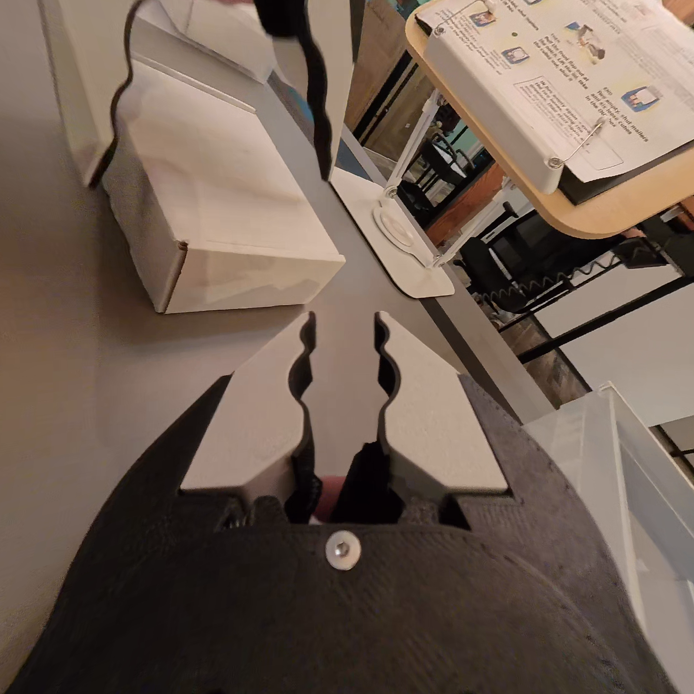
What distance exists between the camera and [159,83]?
0.180 metres

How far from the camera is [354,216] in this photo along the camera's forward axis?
0.375 meters

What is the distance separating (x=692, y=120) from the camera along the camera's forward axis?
0.283 metres

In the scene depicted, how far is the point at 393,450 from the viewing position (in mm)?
71

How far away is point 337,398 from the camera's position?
21.0 cm

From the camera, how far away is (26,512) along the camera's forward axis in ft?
0.330

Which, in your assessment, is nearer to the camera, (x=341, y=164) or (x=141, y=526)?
(x=141, y=526)

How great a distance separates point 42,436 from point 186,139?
162 millimetres

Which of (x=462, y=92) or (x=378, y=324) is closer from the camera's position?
(x=378, y=324)

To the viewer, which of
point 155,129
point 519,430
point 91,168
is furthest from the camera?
point 155,129

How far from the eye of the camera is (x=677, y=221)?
3.641ft

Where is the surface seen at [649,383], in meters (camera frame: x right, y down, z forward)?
(3.493, 0.425, 3.438)

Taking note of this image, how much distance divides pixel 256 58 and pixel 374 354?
0.431 m

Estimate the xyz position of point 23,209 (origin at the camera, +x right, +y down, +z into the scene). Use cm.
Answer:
(-15.9, -6.8, 14.7)

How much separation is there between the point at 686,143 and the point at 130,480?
0.477 m

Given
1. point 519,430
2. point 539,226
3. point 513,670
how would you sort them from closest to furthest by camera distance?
1. point 513,670
2. point 519,430
3. point 539,226

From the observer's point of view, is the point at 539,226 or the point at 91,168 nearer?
the point at 91,168

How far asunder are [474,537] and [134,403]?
0.144m

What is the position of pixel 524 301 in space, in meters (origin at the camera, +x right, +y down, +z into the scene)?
(1.065, -0.270, 1.775)

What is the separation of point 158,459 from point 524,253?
225.0cm

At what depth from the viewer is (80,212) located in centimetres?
16.4

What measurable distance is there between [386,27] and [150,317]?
143.92 inches

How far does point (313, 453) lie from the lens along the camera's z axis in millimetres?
173
